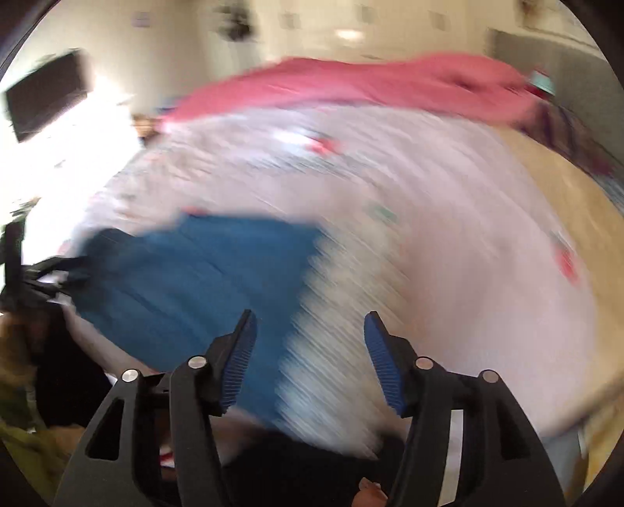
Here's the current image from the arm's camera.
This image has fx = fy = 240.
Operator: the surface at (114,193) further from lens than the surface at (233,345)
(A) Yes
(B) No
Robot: A
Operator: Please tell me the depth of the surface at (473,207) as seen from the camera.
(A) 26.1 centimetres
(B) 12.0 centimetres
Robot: A
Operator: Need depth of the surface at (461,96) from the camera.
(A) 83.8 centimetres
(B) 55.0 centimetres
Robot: B
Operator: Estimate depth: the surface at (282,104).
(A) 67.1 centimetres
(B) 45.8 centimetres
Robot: A
